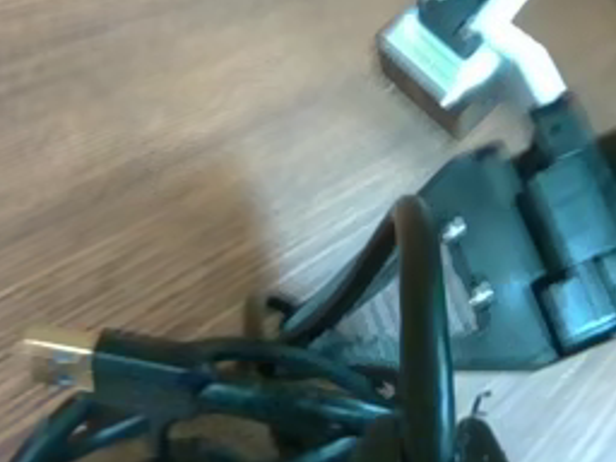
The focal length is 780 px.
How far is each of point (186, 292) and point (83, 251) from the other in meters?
0.037

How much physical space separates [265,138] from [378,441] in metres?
0.254

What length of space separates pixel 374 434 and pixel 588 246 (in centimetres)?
12.9

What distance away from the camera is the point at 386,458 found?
81 millimetres

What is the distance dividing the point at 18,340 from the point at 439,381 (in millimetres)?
199

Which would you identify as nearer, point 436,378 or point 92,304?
point 436,378

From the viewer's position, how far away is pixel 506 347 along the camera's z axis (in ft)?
0.699

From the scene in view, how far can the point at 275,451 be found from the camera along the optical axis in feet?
0.922

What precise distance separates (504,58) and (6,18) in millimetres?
180

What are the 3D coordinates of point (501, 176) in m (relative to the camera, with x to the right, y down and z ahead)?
(0.057, -0.016, 0.222)

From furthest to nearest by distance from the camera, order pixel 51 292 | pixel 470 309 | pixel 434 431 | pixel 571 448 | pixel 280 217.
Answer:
pixel 571 448 > pixel 280 217 > pixel 51 292 > pixel 470 309 > pixel 434 431

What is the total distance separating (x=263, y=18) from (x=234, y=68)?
34mm

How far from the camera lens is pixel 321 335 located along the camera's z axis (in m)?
0.250

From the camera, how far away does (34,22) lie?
0.988ft

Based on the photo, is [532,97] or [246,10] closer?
[532,97]

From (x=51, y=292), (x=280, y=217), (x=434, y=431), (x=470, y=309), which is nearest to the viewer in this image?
(x=434, y=431)

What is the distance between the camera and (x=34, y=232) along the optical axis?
273 mm

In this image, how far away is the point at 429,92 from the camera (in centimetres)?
25.0

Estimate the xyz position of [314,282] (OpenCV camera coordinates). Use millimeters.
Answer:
(4, 20, 315)

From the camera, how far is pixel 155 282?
28.5 centimetres

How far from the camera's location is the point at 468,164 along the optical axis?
0.737 feet

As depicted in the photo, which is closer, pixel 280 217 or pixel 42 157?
pixel 42 157

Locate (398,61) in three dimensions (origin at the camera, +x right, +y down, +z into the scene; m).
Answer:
(0.030, -0.056, 0.253)
